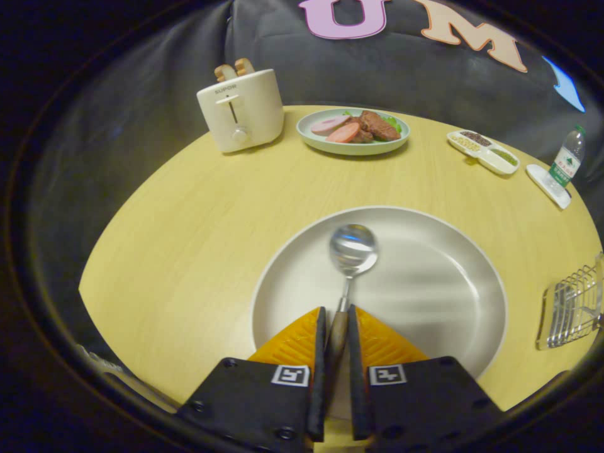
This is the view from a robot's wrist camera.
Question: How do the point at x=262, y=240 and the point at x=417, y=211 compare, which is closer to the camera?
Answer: the point at x=417, y=211

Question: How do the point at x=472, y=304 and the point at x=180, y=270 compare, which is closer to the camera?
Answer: the point at x=472, y=304

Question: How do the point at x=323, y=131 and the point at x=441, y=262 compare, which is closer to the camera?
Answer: the point at x=441, y=262

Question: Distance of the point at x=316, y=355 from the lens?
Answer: around 82 millimeters

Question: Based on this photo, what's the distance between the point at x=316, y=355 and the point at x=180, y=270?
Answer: around 212 millimeters

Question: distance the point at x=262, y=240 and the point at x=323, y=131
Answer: around 275 millimeters

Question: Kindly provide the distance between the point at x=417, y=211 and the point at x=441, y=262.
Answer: around 63 millimeters

